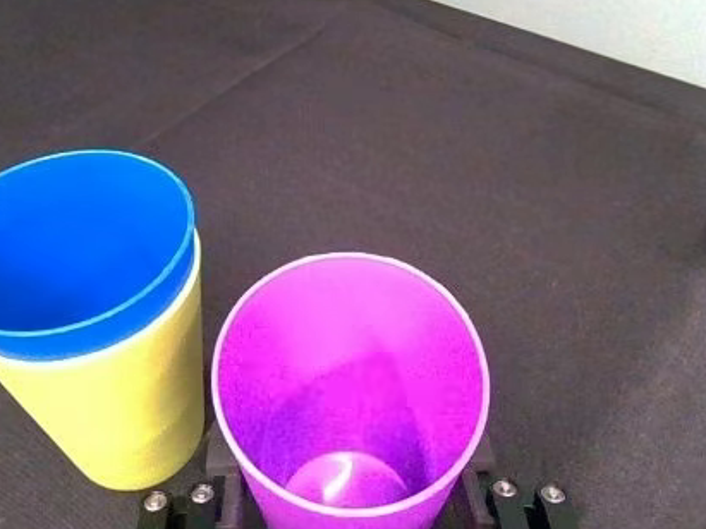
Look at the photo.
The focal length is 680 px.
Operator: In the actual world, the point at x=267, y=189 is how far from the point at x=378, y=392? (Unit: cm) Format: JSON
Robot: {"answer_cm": 15.0}
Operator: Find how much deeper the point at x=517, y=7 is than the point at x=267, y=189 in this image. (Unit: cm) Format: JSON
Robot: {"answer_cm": 39.1}
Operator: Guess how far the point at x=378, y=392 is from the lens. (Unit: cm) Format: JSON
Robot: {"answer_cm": 18.8}
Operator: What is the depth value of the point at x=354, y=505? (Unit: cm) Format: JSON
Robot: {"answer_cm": 20.1}
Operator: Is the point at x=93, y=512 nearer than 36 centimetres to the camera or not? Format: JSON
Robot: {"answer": true}
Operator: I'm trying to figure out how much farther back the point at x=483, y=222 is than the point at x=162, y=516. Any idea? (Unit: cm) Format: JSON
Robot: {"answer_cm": 15.2}
